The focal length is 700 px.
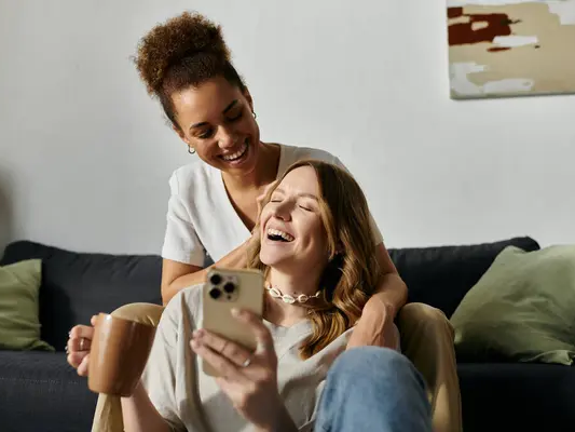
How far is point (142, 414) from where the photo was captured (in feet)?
3.48

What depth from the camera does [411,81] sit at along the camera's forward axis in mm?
2465

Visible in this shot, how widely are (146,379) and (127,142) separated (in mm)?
1629

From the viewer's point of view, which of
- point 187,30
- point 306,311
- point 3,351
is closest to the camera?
point 306,311

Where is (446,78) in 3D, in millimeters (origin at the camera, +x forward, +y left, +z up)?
(2447, -553, 480)

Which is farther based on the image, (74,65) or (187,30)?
(74,65)

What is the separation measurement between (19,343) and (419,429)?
1651mm

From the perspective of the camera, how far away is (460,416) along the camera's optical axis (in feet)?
4.07

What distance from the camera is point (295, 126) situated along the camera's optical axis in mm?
2538

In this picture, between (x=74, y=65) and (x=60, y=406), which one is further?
(x=74, y=65)

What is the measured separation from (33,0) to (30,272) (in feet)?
3.69

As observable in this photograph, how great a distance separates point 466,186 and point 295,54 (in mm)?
775

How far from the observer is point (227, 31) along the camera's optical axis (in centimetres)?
262

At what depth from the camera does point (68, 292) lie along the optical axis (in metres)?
2.41

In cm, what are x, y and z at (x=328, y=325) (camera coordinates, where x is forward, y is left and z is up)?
(125, -7, -20)

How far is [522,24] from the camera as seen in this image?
238 centimetres

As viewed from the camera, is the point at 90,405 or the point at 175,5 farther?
the point at 175,5

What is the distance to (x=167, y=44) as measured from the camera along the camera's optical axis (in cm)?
159

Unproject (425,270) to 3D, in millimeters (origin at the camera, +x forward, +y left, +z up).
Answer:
(2141, -421, -166)

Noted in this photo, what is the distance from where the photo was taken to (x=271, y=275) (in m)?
1.32

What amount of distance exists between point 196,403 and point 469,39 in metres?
1.74

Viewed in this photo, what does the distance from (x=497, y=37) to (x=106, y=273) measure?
5.15 ft

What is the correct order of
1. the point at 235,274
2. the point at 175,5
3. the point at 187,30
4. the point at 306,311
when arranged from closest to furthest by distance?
the point at 235,274, the point at 306,311, the point at 187,30, the point at 175,5
